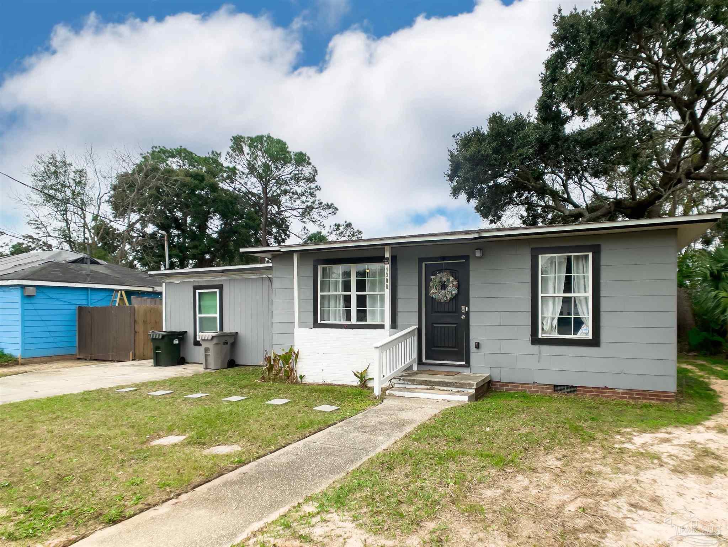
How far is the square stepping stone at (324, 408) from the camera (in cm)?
615.6
